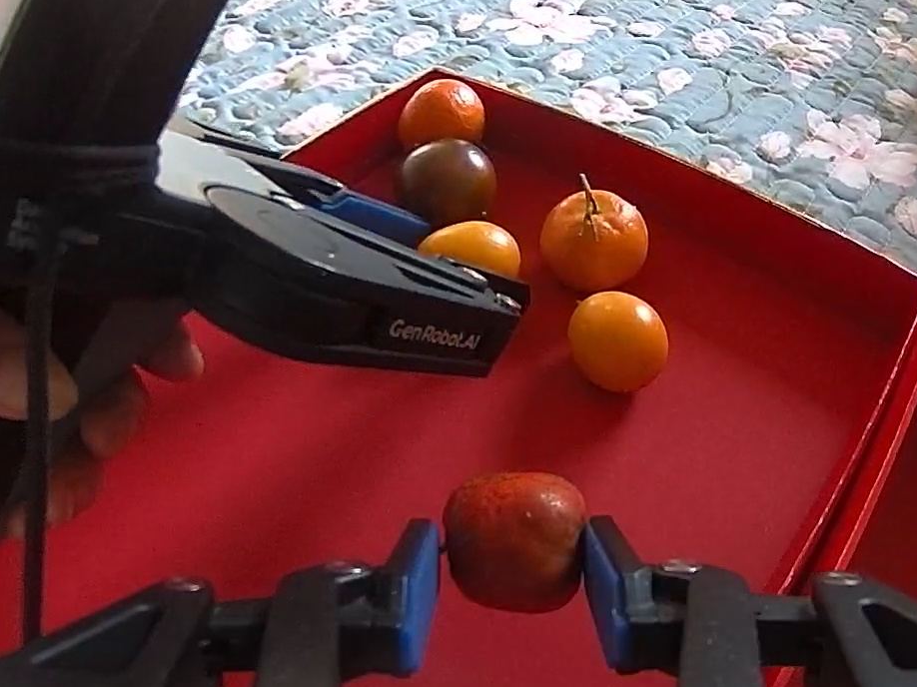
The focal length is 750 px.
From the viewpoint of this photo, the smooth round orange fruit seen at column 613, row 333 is 23.6cm away.
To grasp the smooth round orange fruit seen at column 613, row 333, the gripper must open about 3.5cm.
